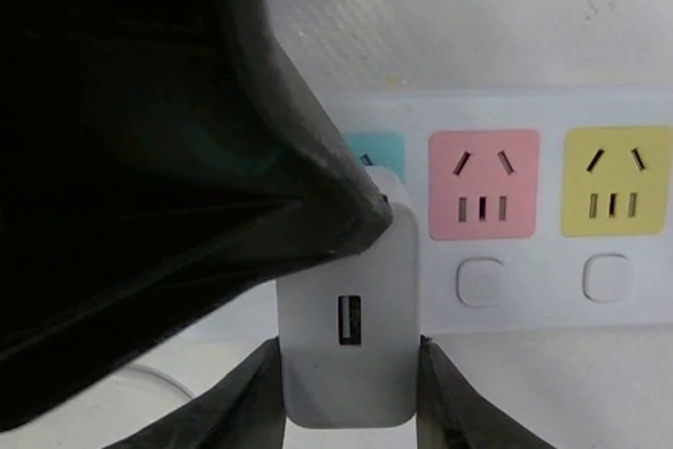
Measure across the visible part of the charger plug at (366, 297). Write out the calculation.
Physical size ≈ 3.1 cm
Edges: (277, 297), (417, 297)
Apparent size = 417 - 277 = 140 px
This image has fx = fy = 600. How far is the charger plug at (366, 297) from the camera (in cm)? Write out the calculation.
Depth = focal length × physical size / apparent size = 600 × 3.1 / 140 = 13.3 cm
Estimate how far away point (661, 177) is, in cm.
18.7
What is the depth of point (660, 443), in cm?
24.9
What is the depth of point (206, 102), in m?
0.06
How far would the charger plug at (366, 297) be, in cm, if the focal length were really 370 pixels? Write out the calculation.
Depth = focal length × physical size / apparent size = 370 × 3.1 / 140 = 8.2 cm
